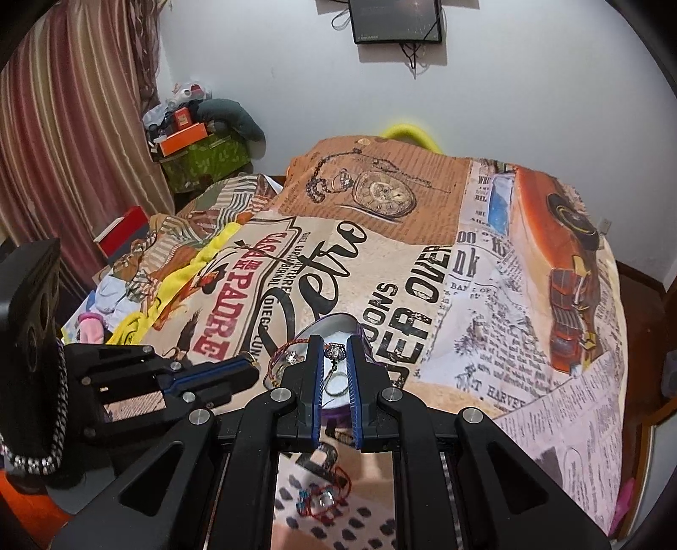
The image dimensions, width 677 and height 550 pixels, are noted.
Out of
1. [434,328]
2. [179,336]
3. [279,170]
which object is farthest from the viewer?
[279,170]

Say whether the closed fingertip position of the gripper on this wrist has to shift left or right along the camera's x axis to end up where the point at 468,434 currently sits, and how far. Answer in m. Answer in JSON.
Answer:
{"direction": "right", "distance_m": 0.038}

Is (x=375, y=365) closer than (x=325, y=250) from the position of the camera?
Yes

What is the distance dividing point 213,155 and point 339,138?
3.439 feet

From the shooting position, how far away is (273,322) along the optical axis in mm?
286

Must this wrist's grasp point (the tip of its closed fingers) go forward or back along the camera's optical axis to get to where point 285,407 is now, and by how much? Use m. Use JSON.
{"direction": "back", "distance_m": 0.056}

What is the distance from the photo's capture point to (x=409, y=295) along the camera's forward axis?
0.278 m

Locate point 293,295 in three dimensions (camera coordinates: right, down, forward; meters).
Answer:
(-0.042, 0.018, 0.297)

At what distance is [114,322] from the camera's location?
54.5 cm

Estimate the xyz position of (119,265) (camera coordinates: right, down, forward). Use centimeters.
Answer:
(-74.8, -5.0, 70.5)

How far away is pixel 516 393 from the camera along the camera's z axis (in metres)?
0.177

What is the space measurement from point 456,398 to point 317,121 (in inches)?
57.69

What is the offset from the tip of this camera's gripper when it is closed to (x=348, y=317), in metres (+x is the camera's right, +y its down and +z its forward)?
(0.015, -0.003, 0.106)

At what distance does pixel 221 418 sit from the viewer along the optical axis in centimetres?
7.0

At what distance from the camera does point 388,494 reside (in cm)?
13.3

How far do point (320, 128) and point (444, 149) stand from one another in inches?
26.80

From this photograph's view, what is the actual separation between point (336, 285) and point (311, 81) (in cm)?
132.7

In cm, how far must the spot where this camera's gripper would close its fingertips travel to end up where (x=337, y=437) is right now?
9.4

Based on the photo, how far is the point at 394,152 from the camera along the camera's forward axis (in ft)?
1.919

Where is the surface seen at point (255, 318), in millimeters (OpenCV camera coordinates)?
(-86, 45, 294)

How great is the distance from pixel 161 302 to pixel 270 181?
0.617 metres

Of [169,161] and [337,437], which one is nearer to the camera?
[337,437]

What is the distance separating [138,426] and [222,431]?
0.210ft

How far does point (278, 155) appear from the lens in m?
1.531

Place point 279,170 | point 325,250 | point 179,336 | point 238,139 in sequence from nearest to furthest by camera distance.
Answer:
1. point 179,336
2. point 325,250
3. point 238,139
4. point 279,170

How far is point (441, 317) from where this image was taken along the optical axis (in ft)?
0.853

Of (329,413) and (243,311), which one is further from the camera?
(243,311)
